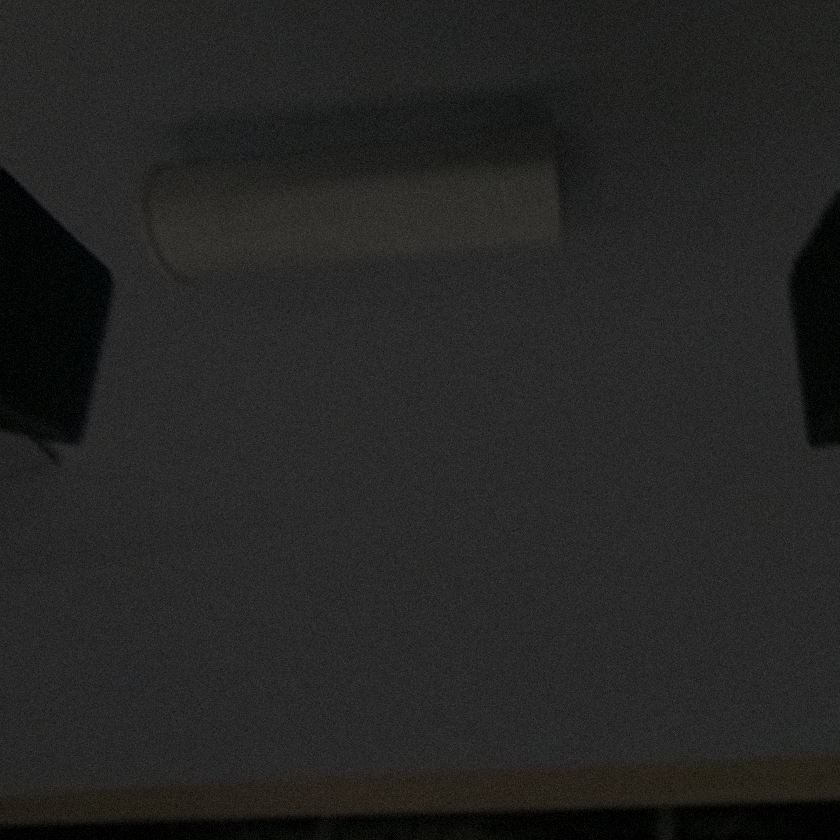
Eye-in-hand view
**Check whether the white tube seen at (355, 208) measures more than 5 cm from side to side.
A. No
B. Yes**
A

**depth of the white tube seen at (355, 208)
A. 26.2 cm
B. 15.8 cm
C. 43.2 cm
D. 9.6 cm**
B

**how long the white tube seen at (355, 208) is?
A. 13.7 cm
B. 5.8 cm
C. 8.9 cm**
C

